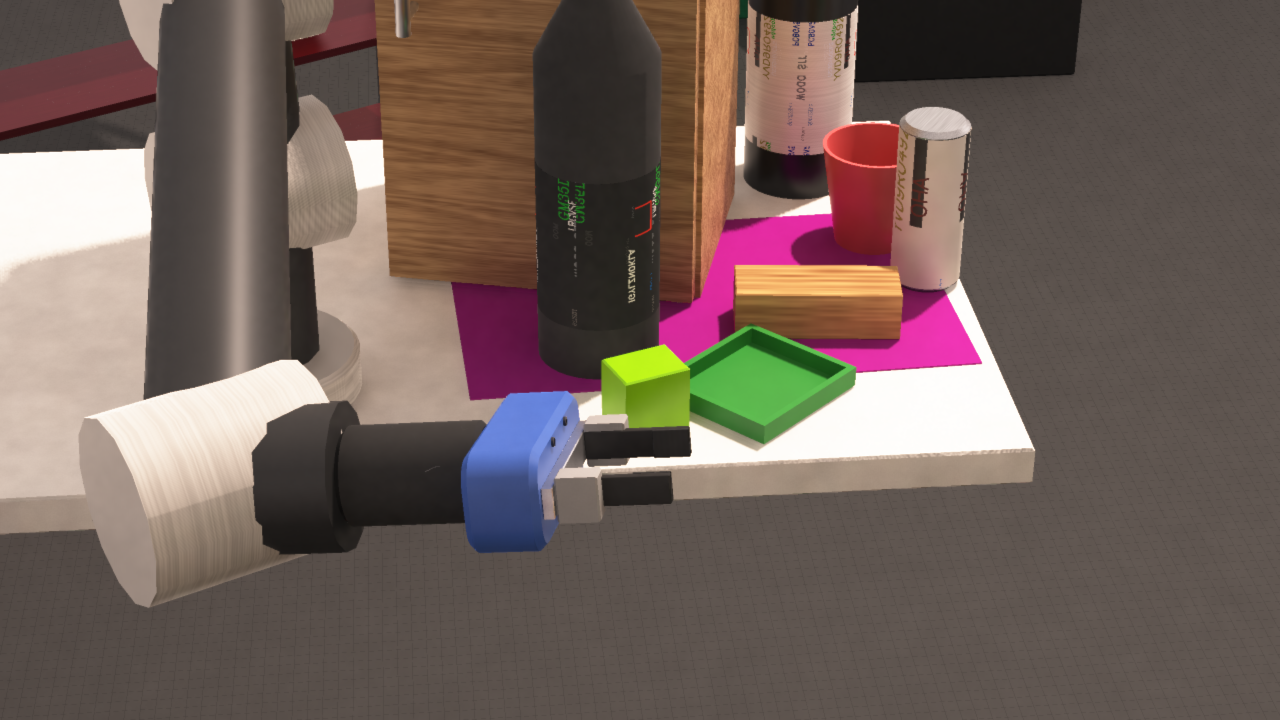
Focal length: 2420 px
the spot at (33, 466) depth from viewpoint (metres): 1.6
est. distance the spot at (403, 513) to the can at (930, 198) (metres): 0.7
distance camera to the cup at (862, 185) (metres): 1.9
